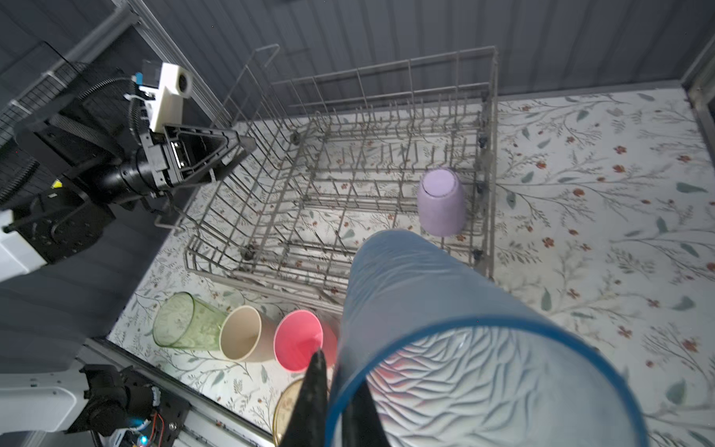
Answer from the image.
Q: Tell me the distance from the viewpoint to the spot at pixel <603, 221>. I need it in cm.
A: 45.0 centimetres
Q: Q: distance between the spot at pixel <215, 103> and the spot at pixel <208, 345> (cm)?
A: 76.9 centimetres
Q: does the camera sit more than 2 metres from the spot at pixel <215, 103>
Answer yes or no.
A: No
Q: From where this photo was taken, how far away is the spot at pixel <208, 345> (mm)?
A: 456 millimetres
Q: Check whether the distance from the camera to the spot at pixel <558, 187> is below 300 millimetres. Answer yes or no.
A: No
